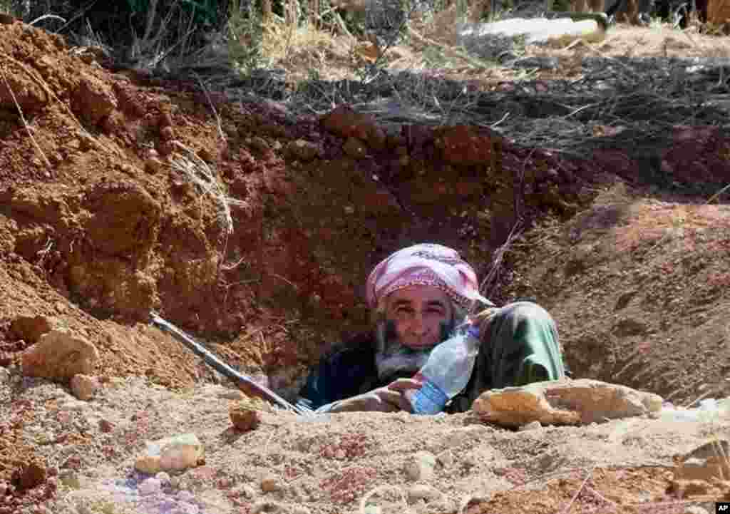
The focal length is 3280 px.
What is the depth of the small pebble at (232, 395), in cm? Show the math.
Edges: (217, 395), (245, 396)
True size ≈ 8.1 cm
Size in the image = √((245 − 217)² + (396 − 395)²) = 28 px
Distance from the camera = focal length × true size / size in the image = 3280 × 8.1 / 28 = 948.9 cm
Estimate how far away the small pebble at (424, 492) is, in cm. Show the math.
Edges: (407, 494), (440, 492)
True size ≈ 7.4 cm
Size in the image = √((440 − 407)² + (494 − 492)²) = 33 px
Distance from the camera = focal length × true size / size in the image = 3280 × 7.4 / 33 = 735.5 cm
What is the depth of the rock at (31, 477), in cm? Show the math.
Edges: (10, 475), (47, 475)
True size ≈ 9.2 cm
Size in the image = 47 − 10 = 37 px
Distance from the camera = focal length × true size / size in the image = 3280 × 9.2 / 37 = 815.6 cm
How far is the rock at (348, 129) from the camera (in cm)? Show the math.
Edges: (320, 115), (384, 141)
True size ≈ 29.8 cm
Size in the image = √((384 − 320)² + (141 − 115)²) = 69 px
Distance from the camera = focal length × true size / size in the image = 3280 × 29.8 / 69 = 1416.6 cm
